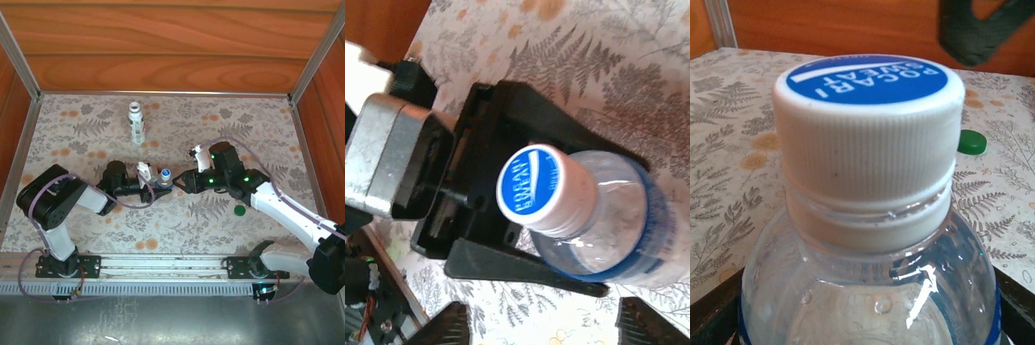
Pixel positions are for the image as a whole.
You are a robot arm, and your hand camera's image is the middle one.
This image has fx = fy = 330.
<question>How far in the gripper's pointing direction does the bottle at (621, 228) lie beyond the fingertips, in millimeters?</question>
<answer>About 45 millimeters</answer>
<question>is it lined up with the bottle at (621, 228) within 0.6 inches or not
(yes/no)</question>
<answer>No</answer>
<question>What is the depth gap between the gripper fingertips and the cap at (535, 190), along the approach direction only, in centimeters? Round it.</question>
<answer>About 3 centimeters</answer>
